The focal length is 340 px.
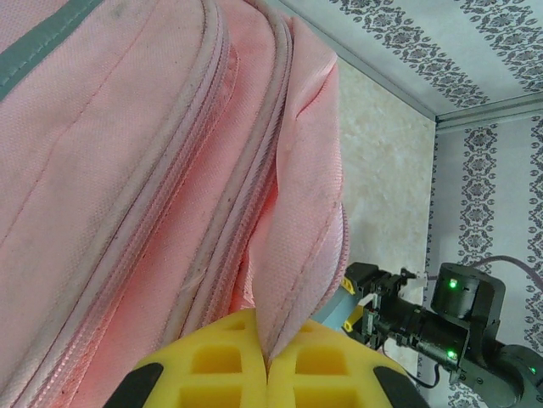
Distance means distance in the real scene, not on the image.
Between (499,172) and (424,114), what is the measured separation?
0.211 metres

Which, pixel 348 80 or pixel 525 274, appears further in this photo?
pixel 525 274

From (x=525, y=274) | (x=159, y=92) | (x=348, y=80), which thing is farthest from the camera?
(x=525, y=274)

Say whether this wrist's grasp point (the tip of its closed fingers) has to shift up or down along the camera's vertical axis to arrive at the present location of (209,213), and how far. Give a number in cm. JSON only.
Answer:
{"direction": "up", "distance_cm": 3.2}

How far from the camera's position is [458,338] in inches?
15.40

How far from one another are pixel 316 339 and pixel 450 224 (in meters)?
0.847

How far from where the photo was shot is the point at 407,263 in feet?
2.331

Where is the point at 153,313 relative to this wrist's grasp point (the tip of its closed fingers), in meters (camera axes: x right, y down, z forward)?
(-0.033, -0.004, 0.001)

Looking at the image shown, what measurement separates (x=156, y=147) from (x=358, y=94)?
0.585m

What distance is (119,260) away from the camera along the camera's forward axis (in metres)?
0.093

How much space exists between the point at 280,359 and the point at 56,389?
0.205ft

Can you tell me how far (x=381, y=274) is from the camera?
496mm

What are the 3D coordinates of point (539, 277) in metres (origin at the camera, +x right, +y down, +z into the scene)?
(0.542, 0.140, 0.654)

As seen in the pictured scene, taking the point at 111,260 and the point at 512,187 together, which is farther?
the point at 512,187

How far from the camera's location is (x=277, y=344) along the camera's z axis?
0.070 m

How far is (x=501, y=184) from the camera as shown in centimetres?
73.6

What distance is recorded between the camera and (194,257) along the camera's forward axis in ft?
0.312

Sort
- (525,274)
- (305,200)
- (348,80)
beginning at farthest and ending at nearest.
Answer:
(525,274) → (348,80) → (305,200)

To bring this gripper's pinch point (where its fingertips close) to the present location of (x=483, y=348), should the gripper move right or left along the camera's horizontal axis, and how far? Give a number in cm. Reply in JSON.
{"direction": "right", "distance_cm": 24.4}

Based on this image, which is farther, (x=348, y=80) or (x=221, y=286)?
(x=348, y=80)

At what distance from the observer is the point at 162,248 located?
0.099 meters

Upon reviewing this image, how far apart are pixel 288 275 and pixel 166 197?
48mm

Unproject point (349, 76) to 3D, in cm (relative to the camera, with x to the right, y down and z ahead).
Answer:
(15.2, -23.4, 60.1)

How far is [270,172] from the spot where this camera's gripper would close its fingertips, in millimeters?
44

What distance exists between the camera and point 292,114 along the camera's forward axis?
90mm

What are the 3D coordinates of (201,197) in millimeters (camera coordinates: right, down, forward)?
(-19, -3, 99)

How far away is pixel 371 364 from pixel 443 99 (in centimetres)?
84.8
